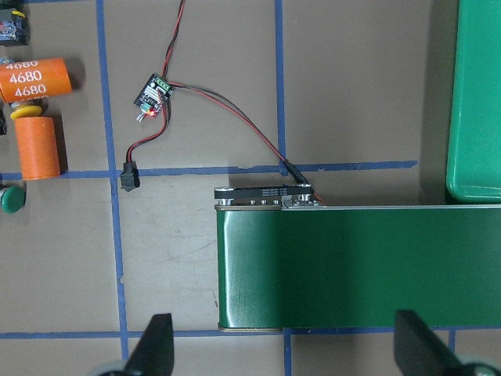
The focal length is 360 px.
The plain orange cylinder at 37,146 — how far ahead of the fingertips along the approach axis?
For the fingertips to be even with the plain orange cylinder at 37,146, the arm must advance 12.7 inches.
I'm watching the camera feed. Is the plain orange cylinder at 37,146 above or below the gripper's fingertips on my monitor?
In the image, the plain orange cylinder at 37,146 is above the gripper's fingertips.
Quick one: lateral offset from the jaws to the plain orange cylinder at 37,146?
The lateral offset of the plain orange cylinder at 37,146 from the gripper fingertips is 11.7 inches left.
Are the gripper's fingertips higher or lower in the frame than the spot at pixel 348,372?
In the frame, the gripper's fingertips appear higher than the spot at pixel 348,372.
